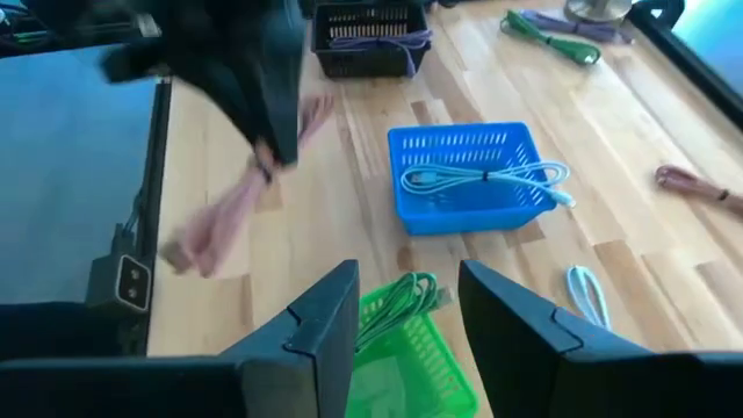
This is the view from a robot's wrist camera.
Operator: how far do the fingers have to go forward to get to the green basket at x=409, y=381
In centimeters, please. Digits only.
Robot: 16.0
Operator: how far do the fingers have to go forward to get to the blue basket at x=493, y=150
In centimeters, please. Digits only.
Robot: 34.2
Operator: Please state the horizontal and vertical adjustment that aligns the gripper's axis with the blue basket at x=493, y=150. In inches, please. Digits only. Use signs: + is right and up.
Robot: [4.9, -1.3]
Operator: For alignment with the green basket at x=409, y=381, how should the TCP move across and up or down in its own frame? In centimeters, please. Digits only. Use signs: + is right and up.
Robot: [1.6, -20.1]
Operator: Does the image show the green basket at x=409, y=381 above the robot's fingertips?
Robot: no
